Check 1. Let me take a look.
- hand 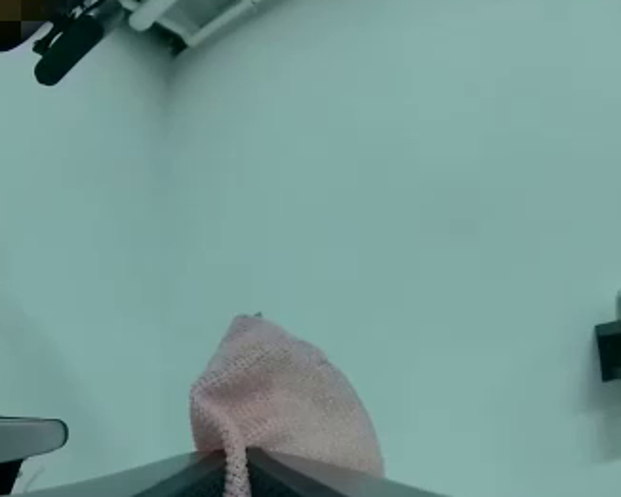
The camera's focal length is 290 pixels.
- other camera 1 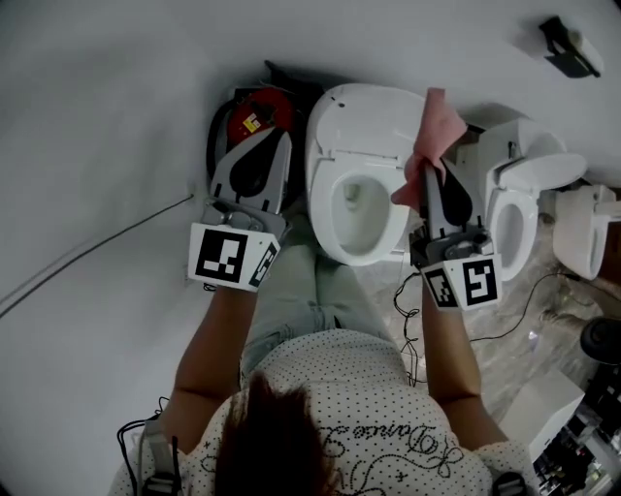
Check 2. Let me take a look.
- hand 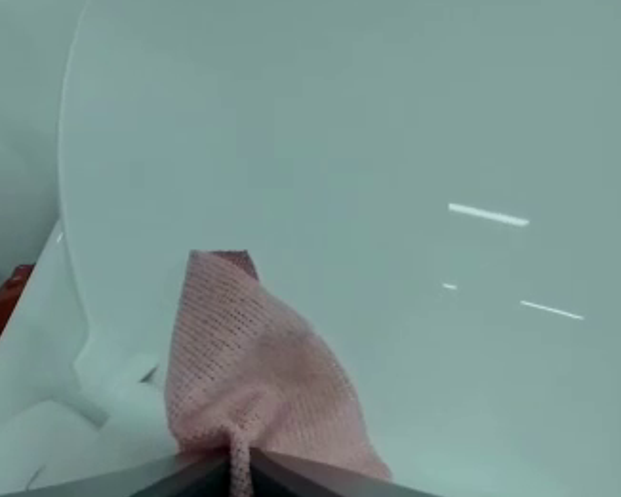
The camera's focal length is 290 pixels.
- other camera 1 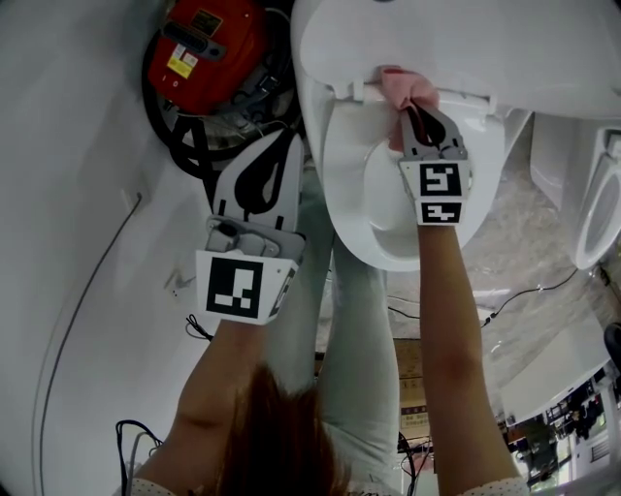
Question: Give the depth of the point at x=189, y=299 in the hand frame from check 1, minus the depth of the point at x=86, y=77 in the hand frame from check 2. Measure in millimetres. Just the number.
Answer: 663

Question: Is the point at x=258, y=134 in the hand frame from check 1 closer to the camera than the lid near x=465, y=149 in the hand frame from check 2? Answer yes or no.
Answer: no

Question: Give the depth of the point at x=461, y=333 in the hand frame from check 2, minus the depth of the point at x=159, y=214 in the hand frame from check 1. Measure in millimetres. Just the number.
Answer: -854

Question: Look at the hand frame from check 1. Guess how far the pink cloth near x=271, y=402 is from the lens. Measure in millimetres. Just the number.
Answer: 103

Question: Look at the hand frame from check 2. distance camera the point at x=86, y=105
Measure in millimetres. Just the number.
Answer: 126

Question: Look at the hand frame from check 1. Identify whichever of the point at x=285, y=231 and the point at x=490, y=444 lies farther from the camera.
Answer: point at x=285, y=231

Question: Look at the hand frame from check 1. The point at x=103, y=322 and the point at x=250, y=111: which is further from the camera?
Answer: point at x=250, y=111

